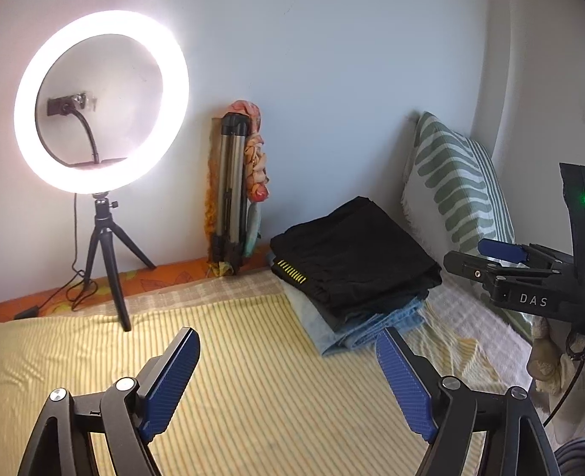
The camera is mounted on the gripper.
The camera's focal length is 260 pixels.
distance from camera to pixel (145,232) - 0.45 m
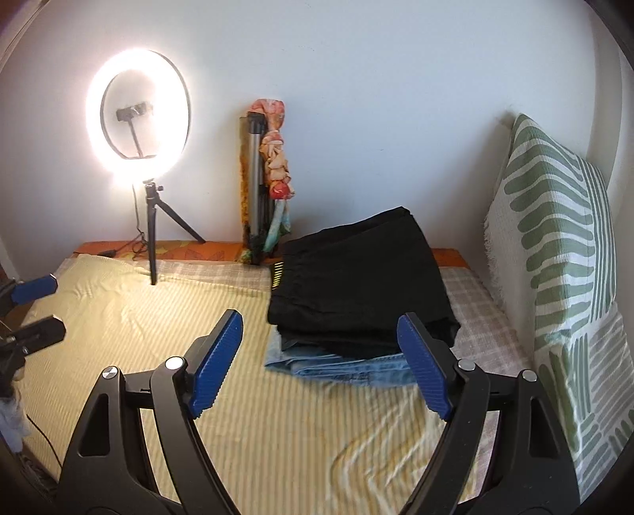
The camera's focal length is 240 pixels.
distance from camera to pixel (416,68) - 0.35 m
